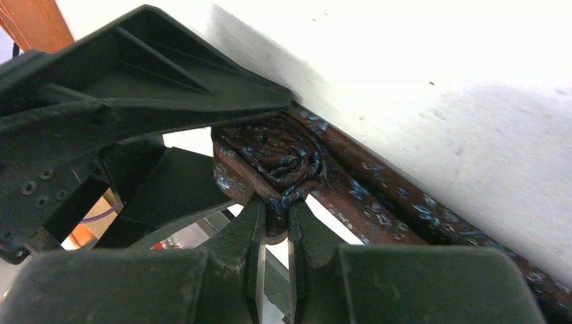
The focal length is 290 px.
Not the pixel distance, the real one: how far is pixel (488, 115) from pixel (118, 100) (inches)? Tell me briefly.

The distance is about 4.8 inches.

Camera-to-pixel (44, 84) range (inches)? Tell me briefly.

3.9 inches or so.

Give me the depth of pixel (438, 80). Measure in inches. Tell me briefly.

The depth is 3.7 inches.

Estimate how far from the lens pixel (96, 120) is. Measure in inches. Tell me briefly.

Somewhere near 4.0 inches.

